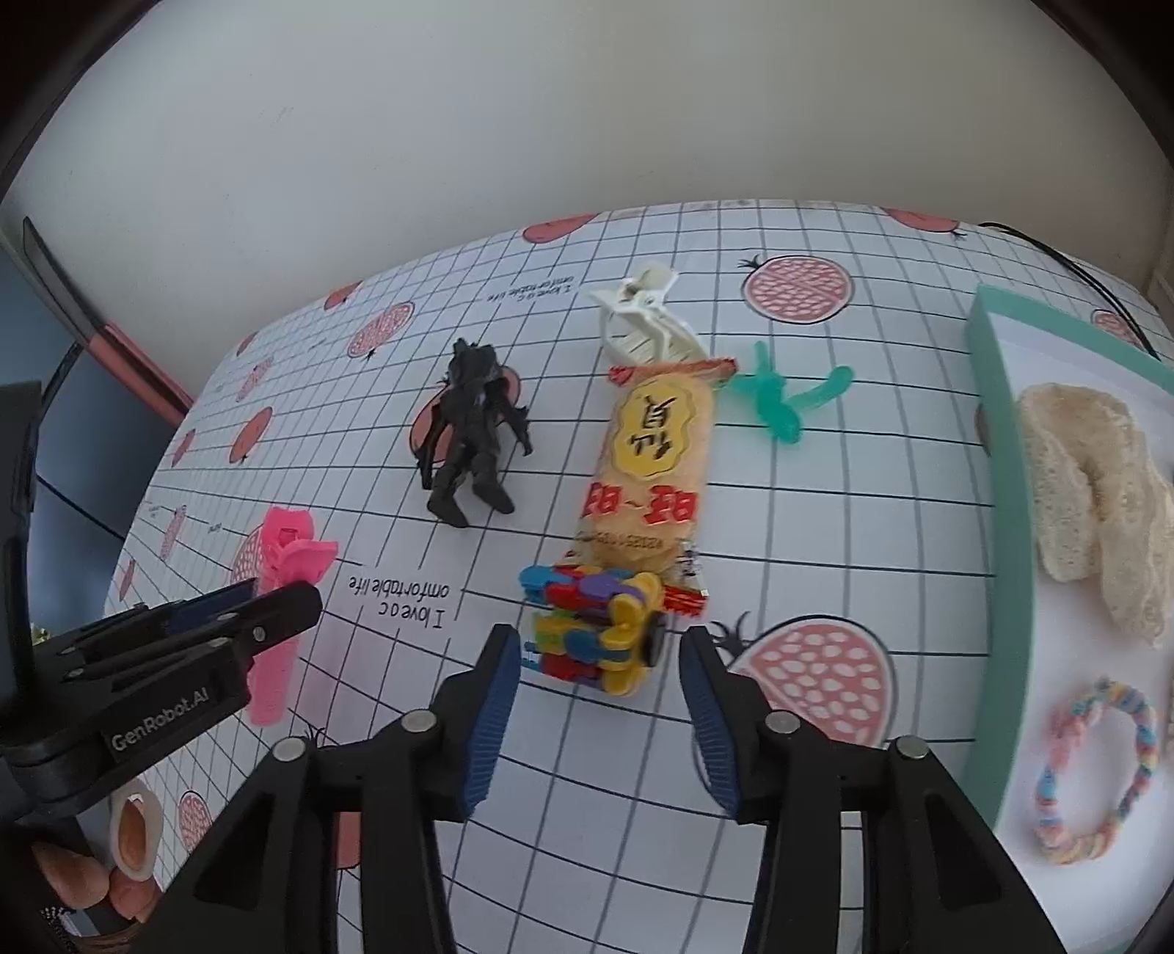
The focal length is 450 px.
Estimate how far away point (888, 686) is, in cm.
11.2
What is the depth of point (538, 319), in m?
0.25
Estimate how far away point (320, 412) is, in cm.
29.7
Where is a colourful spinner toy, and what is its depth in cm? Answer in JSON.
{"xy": [601, 637], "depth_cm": 12.8}
